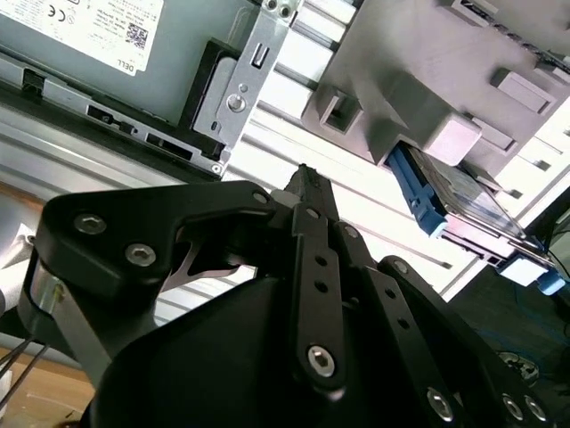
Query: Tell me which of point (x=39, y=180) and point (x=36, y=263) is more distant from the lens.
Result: point (x=39, y=180)
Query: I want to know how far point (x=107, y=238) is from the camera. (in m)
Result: 0.075
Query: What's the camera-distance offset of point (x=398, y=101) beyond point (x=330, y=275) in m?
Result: 0.221
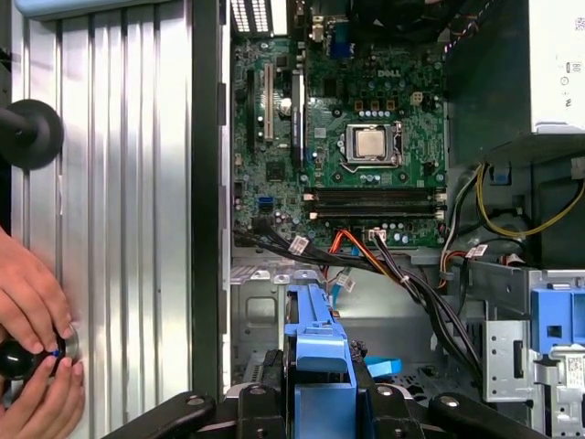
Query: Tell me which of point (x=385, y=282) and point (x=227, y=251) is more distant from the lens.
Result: point (x=385, y=282)
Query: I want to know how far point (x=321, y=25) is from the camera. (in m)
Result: 0.395
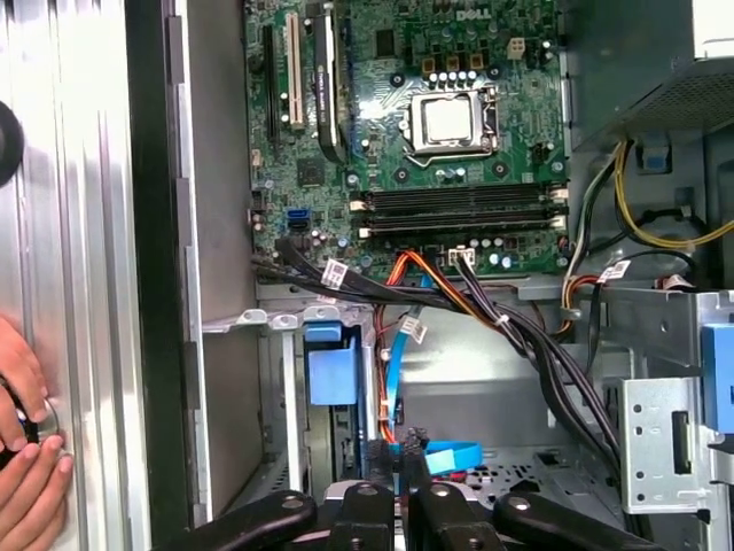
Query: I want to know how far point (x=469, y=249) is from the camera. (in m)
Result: 0.327
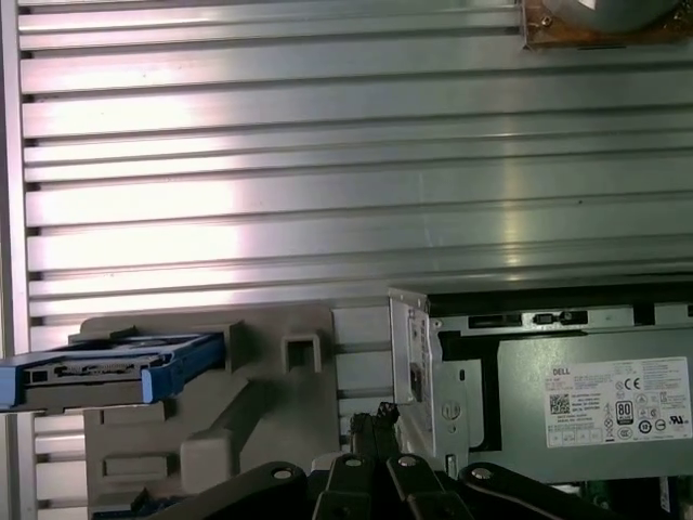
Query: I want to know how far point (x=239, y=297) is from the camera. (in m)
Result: 0.376
